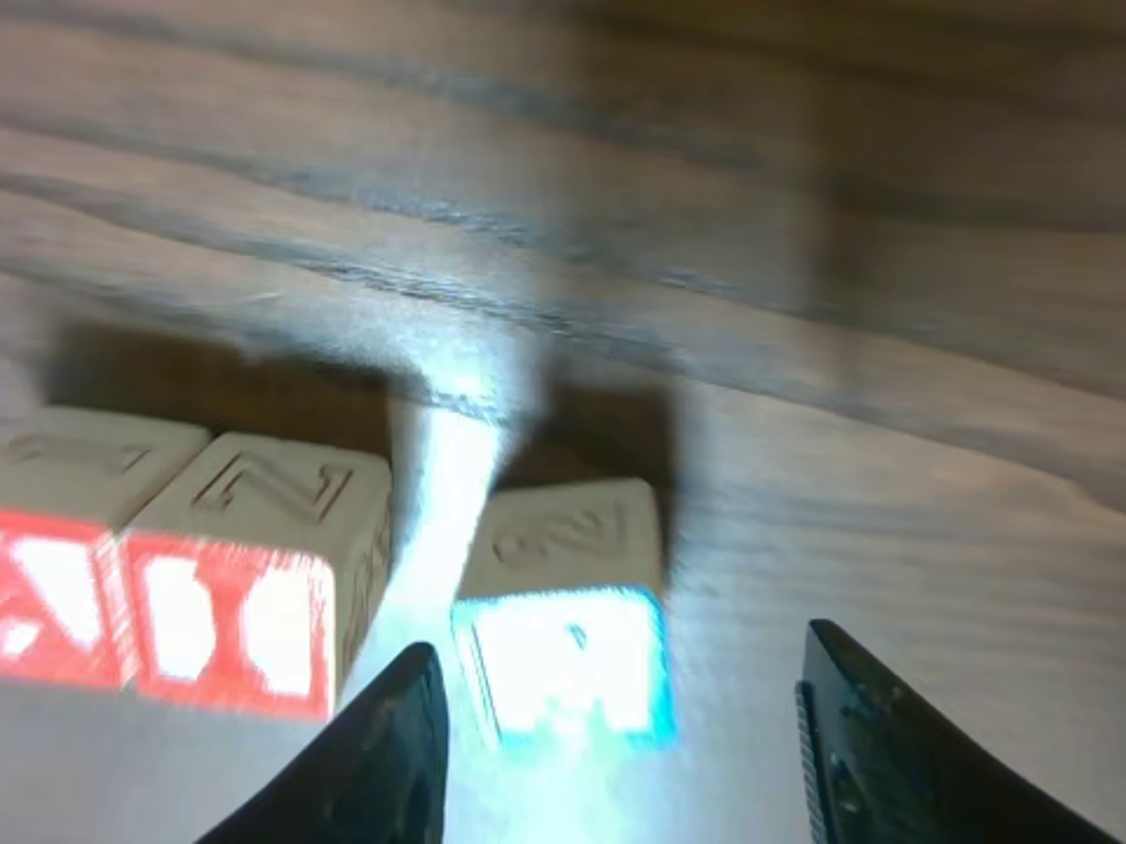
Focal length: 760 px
- gripper aperture needed for the cube at (x=559, y=636)? A rough figure will do.
- 3 cm
- Tell me the distance between the camera and the cube at (x=559, y=636). A rough figure will do.
- 11 cm
- Can you tell how far the block at (x=3, y=547) is from the camera? A rough figure will do.
- 10 cm
- Give me the direct distance from the block at (x=3, y=547) to the cube at (x=559, y=636). A rough figure will do.
- 8 cm
